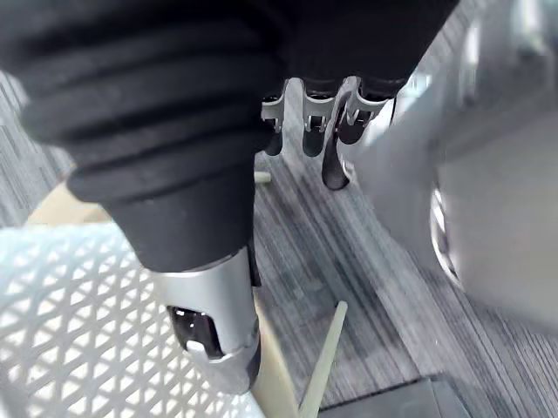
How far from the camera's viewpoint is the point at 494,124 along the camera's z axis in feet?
0.387

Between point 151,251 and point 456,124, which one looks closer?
point 151,251

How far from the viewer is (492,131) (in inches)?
4.69

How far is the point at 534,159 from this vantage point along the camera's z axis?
0.104 m

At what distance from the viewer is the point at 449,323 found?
559mm

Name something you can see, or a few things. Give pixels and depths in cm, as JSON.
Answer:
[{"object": "basket", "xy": [79, 321], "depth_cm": 15.7}]

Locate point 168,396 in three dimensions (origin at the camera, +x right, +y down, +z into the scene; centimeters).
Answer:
(-6.6, 11.4, 16.9)

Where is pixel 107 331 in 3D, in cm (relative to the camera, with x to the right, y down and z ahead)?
(-10.1, 7.0, 16.4)

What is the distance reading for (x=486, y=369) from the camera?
550 millimetres

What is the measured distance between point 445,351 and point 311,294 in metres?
0.303

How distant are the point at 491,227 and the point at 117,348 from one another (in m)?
0.218

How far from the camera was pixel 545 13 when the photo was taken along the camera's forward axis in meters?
0.096

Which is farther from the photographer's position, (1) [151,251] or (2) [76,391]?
(2) [76,391]

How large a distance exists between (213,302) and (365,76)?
7.7 centimetres

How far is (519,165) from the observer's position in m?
0.110

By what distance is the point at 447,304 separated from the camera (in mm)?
554

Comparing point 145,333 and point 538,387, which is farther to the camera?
point 538,387

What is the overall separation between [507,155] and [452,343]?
606 mm
